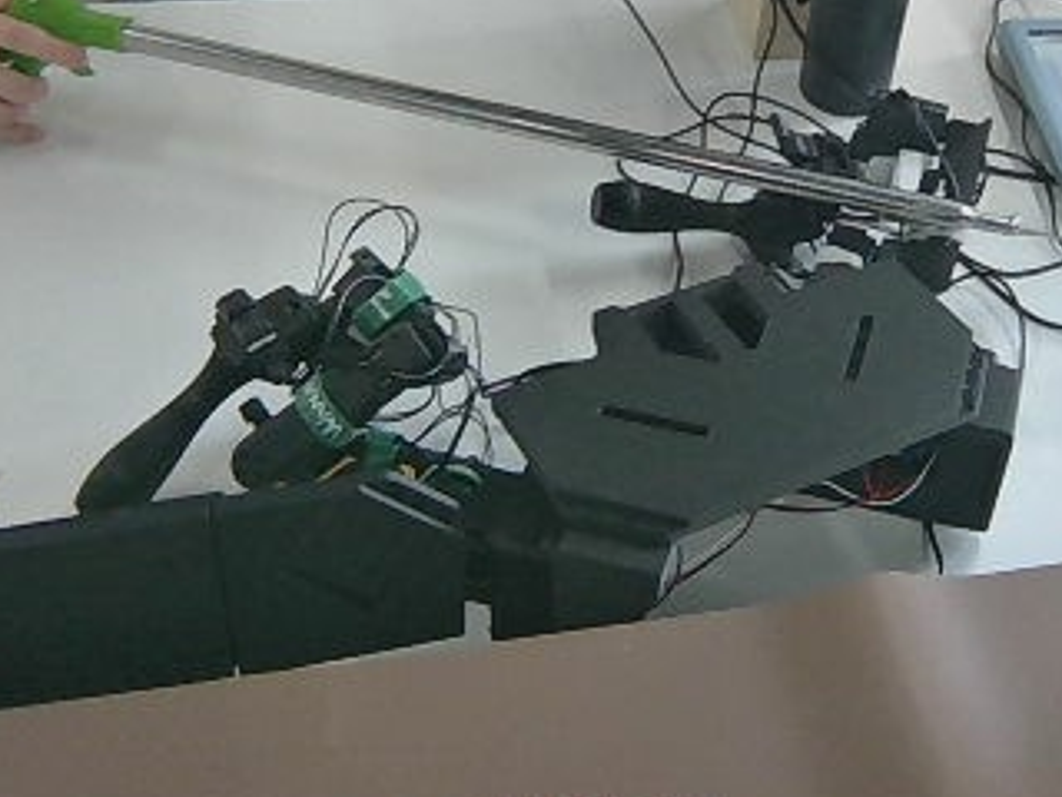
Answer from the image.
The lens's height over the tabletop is fifty-eight centimetres.
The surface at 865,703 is zero centimetres above the tabletop.
